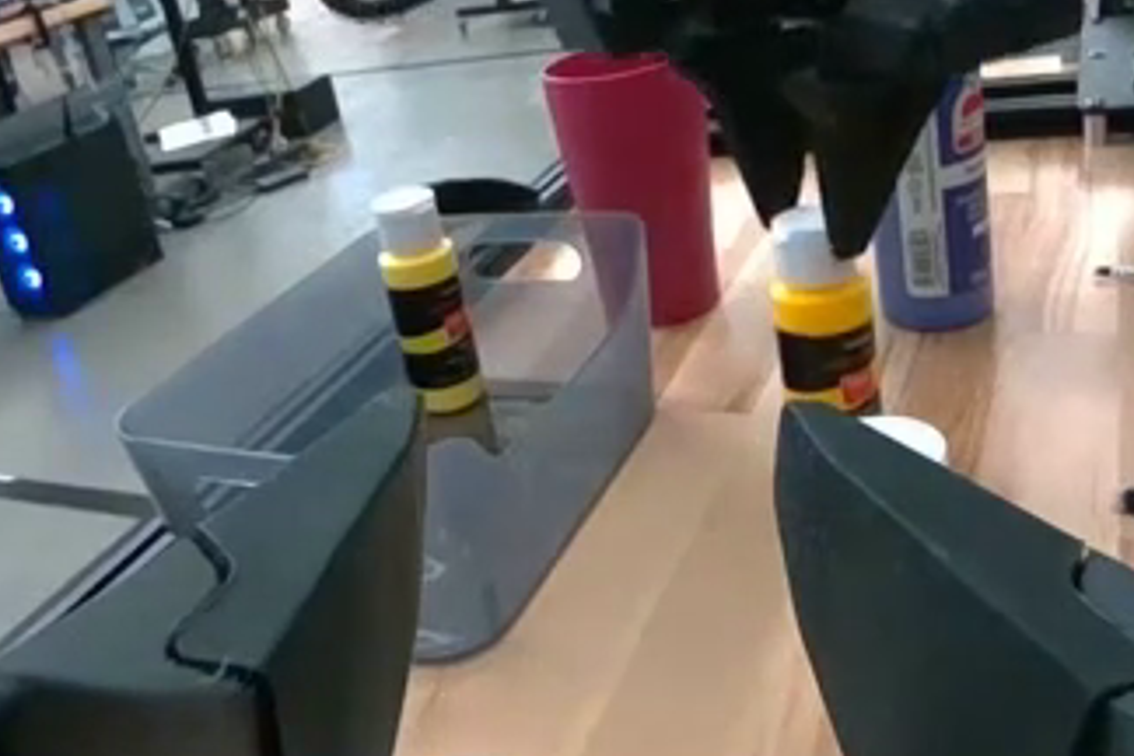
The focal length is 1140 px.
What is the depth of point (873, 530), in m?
0.084
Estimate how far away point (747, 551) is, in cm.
38.4
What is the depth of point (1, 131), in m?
3.420
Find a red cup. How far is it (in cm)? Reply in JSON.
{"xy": [621, 99], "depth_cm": 51.1}
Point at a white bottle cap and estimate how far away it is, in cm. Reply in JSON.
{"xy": [418, 225], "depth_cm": 35.8}
